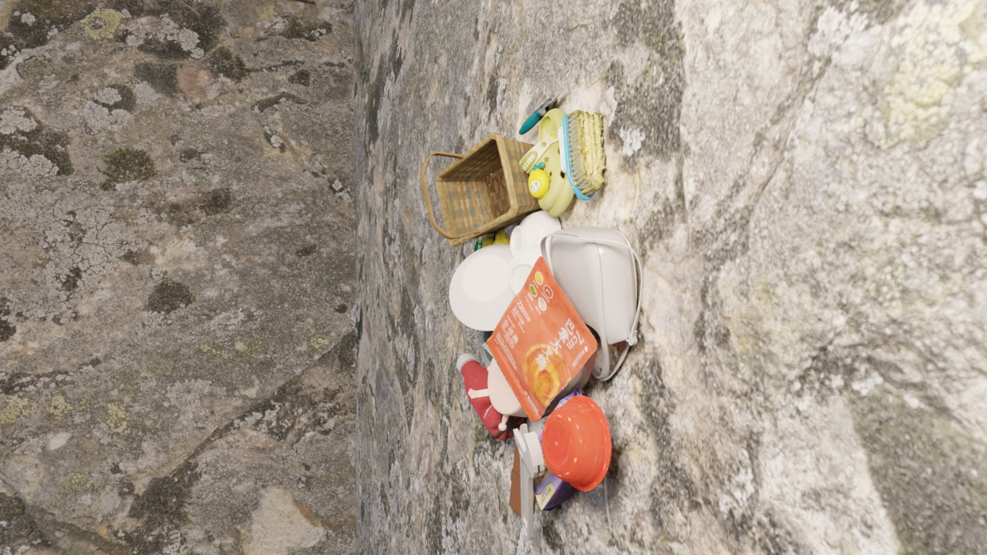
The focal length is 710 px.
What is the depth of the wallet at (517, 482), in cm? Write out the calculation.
Edge pixels: (518, 450), (514, 511)
Actual size parallel to the image plane ≈ 11.2 cm
Apparent size = sqrt((518 - 514)^2 + (511 - 450)^2) = 61 px
Depth = focal length * actual size / apparent size = 710 * 11.2 / 61 = 130.4 cm
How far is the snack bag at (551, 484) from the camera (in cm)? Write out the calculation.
Edge pixels: (562, 398), (554, 507)
Actual size parallel to the image plane ≈ 16.7 cm
Apparent size = sqrt((562 - 554)^2 + (507 - 398)^2) = 109 px
Depth = focal length * actual size / apparent size = 710 * 16.7 / 109 = 108.8 cm
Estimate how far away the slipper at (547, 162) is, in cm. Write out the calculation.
Edge pixels: (544, 114), (557, 217)
Actual size parallel to the image plane ≈ 17.0 cm
Apparent size = sqrt((557 - 544)^2 + (217 - 114)^2) = 104 px
Depth = focal length * actual size / apparent size = 710 * 17.0 / 104 = 116.1 cm
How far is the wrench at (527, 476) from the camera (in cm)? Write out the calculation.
Edge pixels: (523, 424), (534, 539)
Actual size parallel to the image plane ≈ 18.0 cm
Apparent size = sqrt((534 - 523)^2 + (539 - 424)^2) = 116 px
Depth = focal length * actual size / apparent size = 710 * 18.0 / 116 = 110.2 cm
